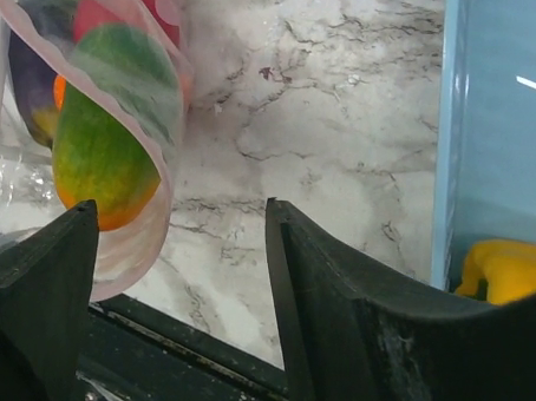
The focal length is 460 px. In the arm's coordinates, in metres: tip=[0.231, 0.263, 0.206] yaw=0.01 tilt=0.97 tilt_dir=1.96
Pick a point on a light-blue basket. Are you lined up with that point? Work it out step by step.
Light-blue basket: pixel (507, 144)
Where the gripper would land if lowered vertically: (329, 181)
Offset right in the image ≈ 0.103 m
Offset up in the image ≈ 0.022 m
Image right, in the arm's axes = (cos(yaw), sin(yaw)) = (cos(0.01), sin(0.01)) = (1.000, 0.010)
Image up, in the arm's axes = (-sin(yaw), cos(yaw)) = (-0.010, 1.000)
Move = offset right × image right + offset up × image up = 0.103 × (1.000, 0.010) + 0.022 × (-0.010, 1.000) = (0.103, 0.023) m
New position = tip + move = (0.231, 0.263) + (0.103, 0.023) = (0.334, 0.286) m
Length of the move = √(0.103² + 0.023²) = 0.106 m
Lined up (within 0.02 m)? 0.106 ≥ 0.02, so no
